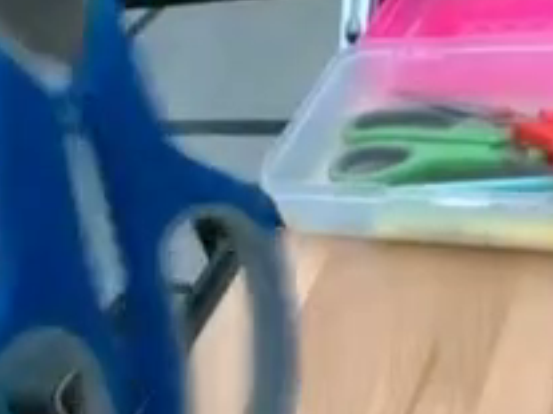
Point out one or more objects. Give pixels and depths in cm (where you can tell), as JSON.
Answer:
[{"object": "scissors", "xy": [57, 281], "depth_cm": 14.2}, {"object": "clear case", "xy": [514, 142]}]

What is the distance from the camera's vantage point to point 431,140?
17.62 inches

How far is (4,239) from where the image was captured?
0.14m

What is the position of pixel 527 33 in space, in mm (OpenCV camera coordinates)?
(135, -92, 475)

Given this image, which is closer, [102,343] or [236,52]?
[102,343]

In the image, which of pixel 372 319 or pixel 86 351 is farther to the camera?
pixel 372 319

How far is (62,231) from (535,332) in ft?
0.84

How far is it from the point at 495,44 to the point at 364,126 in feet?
0.28

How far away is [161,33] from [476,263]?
258.6 cm

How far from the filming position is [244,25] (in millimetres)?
2729

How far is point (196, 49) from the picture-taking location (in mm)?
2700

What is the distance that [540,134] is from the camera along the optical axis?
0.41 meters

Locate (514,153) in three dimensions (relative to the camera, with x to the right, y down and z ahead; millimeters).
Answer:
(114, -25, 417)

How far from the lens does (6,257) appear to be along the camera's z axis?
0.14 metres

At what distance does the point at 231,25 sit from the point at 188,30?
15.6cm

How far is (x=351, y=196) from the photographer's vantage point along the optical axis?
1.334ft

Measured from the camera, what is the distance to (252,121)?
7.306ft

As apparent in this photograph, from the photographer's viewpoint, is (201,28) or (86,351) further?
(201,28)
